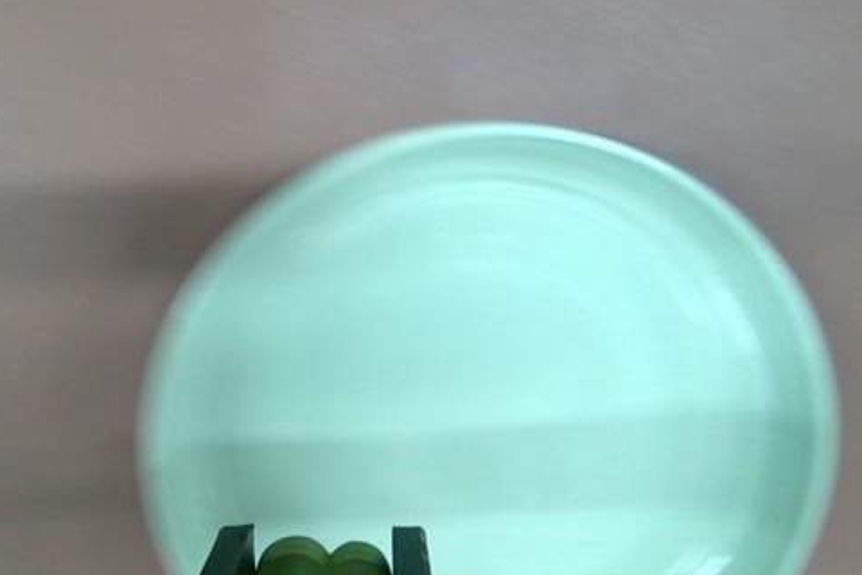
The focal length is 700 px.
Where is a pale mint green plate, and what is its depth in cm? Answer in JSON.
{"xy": [509, 338], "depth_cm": 21.6}
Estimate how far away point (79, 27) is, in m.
0.203
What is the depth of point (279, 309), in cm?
21.3
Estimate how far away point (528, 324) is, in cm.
21.4
